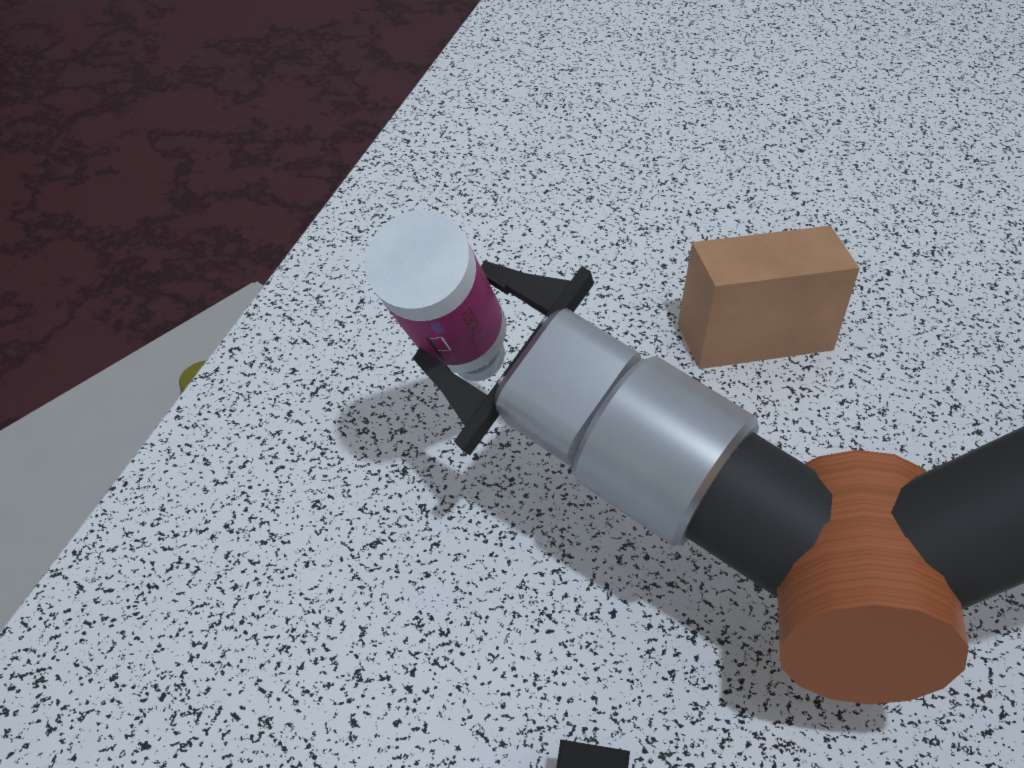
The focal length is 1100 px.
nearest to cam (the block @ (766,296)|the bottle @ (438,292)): bottle
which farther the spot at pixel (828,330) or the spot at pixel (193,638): spot at pixel (828,330)
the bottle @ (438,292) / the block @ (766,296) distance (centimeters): 23.8
